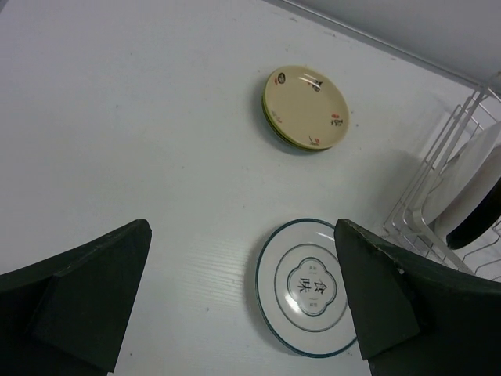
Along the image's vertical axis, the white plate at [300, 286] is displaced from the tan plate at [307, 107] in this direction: down.
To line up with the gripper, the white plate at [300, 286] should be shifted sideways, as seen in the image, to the left.
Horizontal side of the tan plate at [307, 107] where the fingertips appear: left
